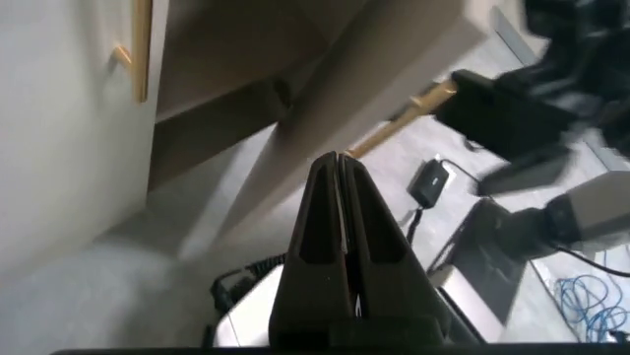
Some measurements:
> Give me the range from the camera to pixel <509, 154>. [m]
Roughly 0.247 metres.
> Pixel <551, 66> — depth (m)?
It's about 0.245 metres away.
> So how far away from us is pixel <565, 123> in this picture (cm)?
21.4 centimetres or so.
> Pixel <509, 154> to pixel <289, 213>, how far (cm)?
71.7 centimetres
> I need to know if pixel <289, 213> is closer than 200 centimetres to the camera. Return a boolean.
true
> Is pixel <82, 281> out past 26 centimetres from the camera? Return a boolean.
true
